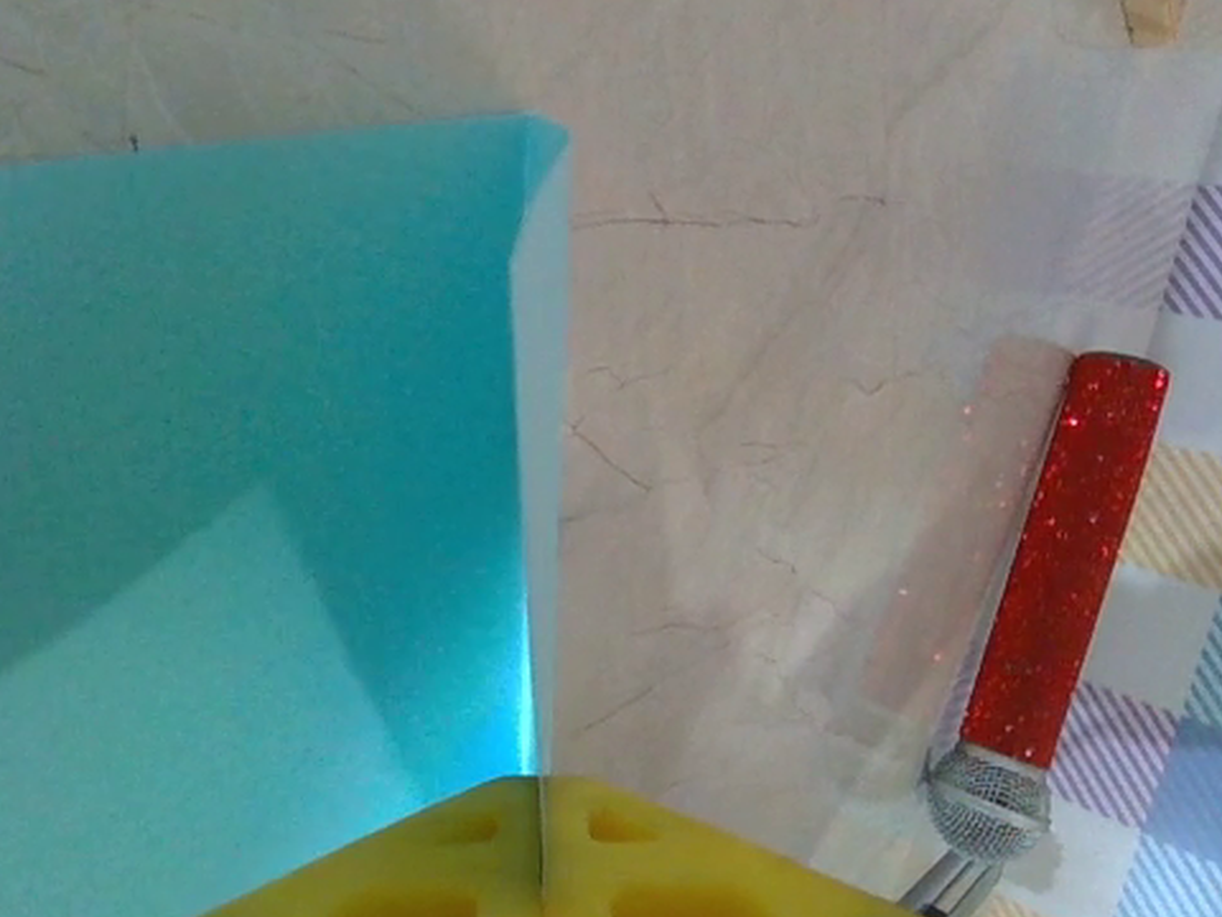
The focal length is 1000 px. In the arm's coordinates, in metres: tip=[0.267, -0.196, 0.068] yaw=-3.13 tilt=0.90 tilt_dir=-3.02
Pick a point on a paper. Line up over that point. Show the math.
Paper: at (154, 526)
Going straight down, the gripper lands at: (222, 654)
Gap right in the picture ~ -0.007 m
Gap up in the picture ~ 0.019 m
Picture right, in the arm's axes = (cos(yaw), sin(yaw)) = (cos(-3.13), sin(-3.13)) = (-1.000, -0.012)
Picture up, in the arm's axes = (-sin(yaw), cos(yaw)) = (0.012, -1.000)
Move = gap right * picture right + gap up * picture up = -0.007 * (-1.000, -0.012) + 0.019 * (0.012, -1.000) = (0.007, -0.019) m
Target = tip + move = (0.267, -0.196) + (0.007, -0.019) = (0.274, -0.215) m
Distance to move = sqrt(0.007**2 + (-0.019)**2) = 0.02025 m
Already lined up (within 0.02 m)? 0.02025 >= 0.02, so no
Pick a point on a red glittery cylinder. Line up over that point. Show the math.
Red glittery cylinder: at (1103, 431)
Going straight down, the gripper lands at: (222, 654)
Gap right in the picture ~ 0.421 m
Gap up in the picture ~ -0.085 m, ignoring height (the point only appears above the landing spot because of the viewpoint)
Picture right, in the arm's axes = (cos(yaw), sin(yaw)) = (cos(-3.13), sin(-3.13)) = (-1.000, -0.012)
Picture up, in the arm's axes = (-sin(yaw), cos(yaw)) = (0.012, -1.000)
Move = gap right * picture right + gap up * picture up = 0.421 * (-1.000, -0.012) + (-0.085) * (0.012, -1.000) = (-0.422, 0.080) m
Target = tip + move = (0.267, -0.196) + (-0.422, 0.080) = (-0.155, -0.116) m
Distance to move = sqrt((-0.422)**2 + 0.080**2) = 0.430 m
Already lined up (within 0.02 m)? 0.430 >= 0.02, so no
